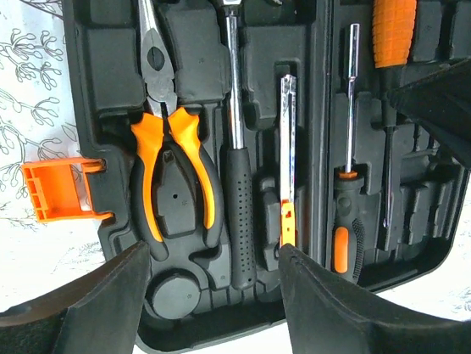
Give the along-axis distance from the fingertip plane to the black grip @ (240, 195). Report lengths in cm. Tell me briefly.
Answer: Roughly 6.6 cm ahead of the tips.
Would the gripper still be short of the small screwdriver @ (346, 212) after advancing 15 cm in the direction it points?
Answer: nope
You're trying to reach the orange latch @ (56, 189). Move left or right? Tell me briefly.
Answer: Left, as far as I can tell.
